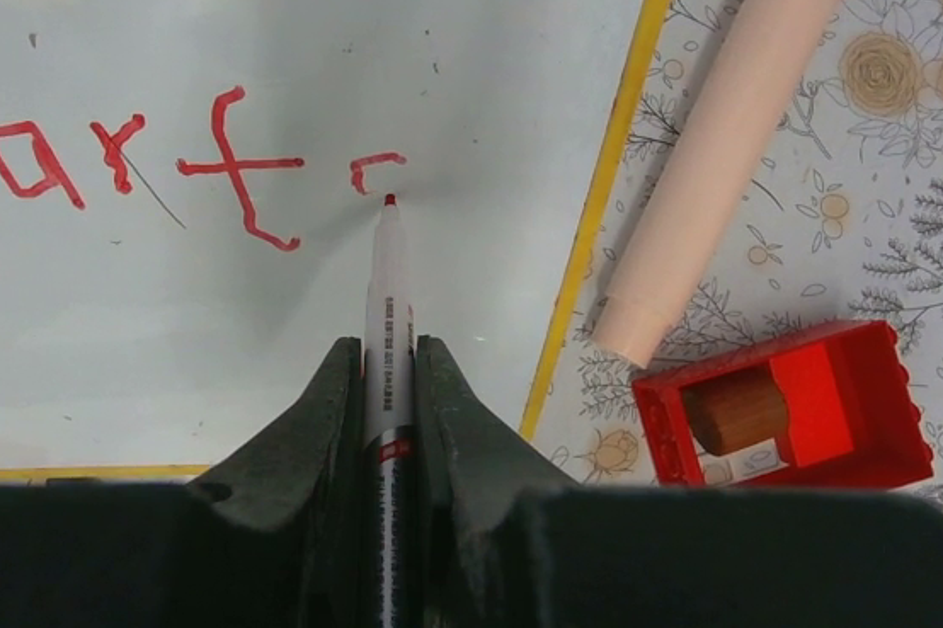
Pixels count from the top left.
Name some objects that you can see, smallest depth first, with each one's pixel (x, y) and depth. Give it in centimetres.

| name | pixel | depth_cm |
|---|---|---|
| brown wooden block | [741, 409] | 28.9 |
| red plastic box | [853, 421] | 30.4 |

